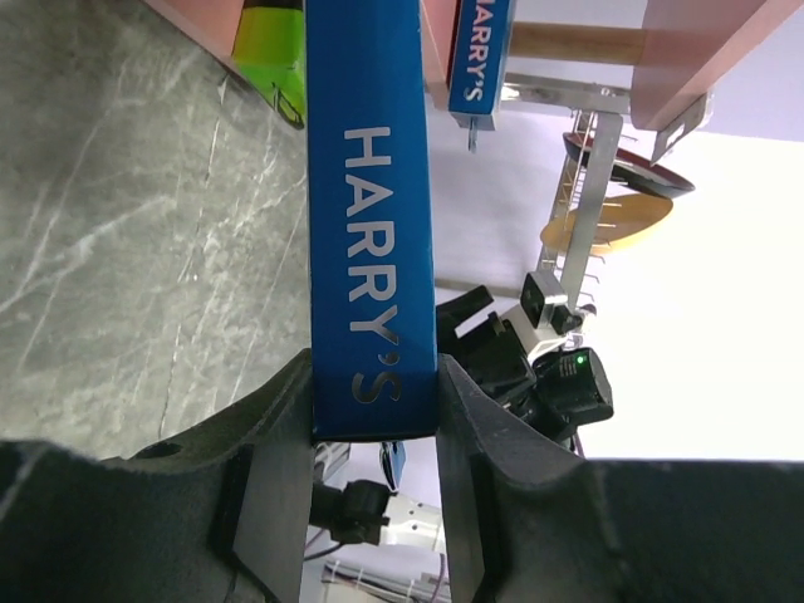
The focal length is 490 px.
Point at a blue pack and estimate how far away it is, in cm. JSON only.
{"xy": [372, 288], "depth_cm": 13.1}
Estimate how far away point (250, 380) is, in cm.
56.2
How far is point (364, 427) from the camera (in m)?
0.130
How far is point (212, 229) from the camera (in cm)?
44.1
